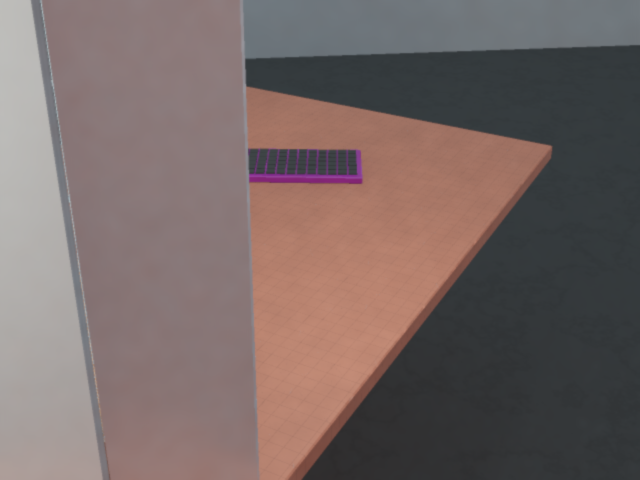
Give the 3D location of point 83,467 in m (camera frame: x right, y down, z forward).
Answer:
(-0.239, 0.230, 0.898)

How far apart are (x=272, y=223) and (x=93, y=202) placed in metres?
0.742

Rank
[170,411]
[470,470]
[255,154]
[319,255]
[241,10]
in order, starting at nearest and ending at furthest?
[241,10]
[170,411]
[319,255]
[255,154]
[470,470]

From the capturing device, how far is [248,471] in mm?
952

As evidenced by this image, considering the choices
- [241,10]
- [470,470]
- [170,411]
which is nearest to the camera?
[241,10]

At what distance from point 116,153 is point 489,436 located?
145.6cm

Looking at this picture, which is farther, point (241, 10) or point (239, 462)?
point (239, 462)

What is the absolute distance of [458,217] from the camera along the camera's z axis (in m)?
1.519

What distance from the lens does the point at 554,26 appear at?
4534 mm

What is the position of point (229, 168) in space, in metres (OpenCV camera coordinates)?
(-0.079, -0.063, 0.778)

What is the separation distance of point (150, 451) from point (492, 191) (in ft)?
2.976

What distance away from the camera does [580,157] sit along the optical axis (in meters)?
3.358

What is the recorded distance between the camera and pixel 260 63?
4328 mm

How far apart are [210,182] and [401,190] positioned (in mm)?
866

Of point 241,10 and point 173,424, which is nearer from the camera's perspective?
point 241,10

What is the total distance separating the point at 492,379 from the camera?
2.172 m

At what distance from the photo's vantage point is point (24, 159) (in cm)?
73.5

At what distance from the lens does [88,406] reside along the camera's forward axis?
2.807ft

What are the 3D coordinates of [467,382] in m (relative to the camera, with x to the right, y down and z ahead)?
(0.359, 0.347, 2.161)

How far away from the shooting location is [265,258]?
54.82 inches

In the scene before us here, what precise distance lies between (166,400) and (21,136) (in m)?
0.304

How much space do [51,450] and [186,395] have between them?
150mm

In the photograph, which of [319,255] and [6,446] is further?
[319,255]
